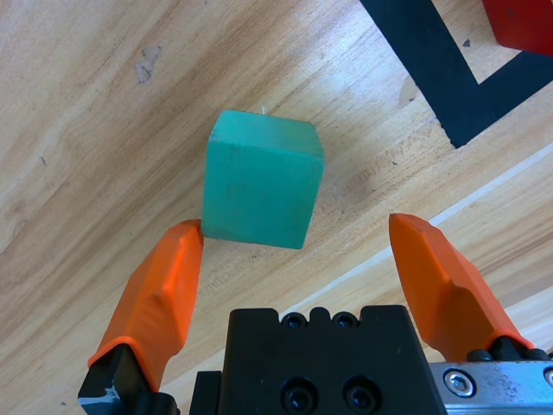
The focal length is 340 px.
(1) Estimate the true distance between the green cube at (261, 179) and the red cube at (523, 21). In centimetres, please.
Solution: 10.3 centimeters
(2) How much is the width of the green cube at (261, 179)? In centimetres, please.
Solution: 4.0 centimeters
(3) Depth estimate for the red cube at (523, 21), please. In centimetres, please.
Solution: 11.4 centimeters
